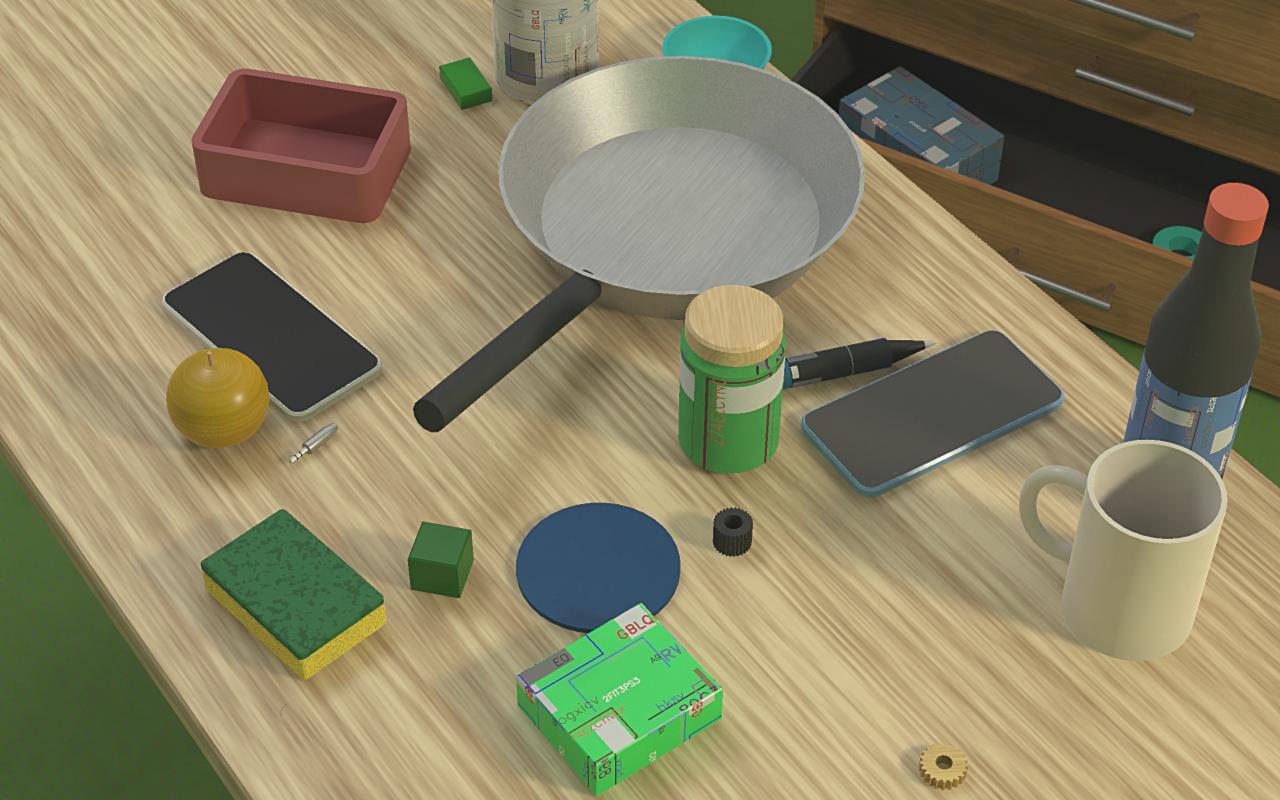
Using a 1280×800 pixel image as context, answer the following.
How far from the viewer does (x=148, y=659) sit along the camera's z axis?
4.165 ft

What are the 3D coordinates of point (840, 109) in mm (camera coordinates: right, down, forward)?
(221, -320, 2499)

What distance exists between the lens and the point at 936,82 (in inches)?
100.75

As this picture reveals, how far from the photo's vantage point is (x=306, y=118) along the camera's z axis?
61.87 inches

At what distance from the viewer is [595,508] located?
133.4cm

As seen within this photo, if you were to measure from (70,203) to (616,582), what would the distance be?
49.6cm

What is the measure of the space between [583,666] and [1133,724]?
0.986ft

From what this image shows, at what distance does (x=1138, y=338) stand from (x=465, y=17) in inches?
36.74

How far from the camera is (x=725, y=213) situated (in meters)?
1.516

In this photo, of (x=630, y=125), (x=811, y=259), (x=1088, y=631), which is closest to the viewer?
(x=1088, y=631)

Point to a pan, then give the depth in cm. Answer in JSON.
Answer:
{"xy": [663, 197], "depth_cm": 152.7}

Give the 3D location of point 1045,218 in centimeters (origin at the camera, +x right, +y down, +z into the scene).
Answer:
(40.8, -18.2, 228.0)

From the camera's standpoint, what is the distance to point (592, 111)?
5.115ft

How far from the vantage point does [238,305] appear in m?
1.446

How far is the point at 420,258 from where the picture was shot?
4.888 ft

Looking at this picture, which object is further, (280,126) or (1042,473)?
(280,126)

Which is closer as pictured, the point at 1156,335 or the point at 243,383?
the point at 1156,335

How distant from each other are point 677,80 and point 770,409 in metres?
0.337
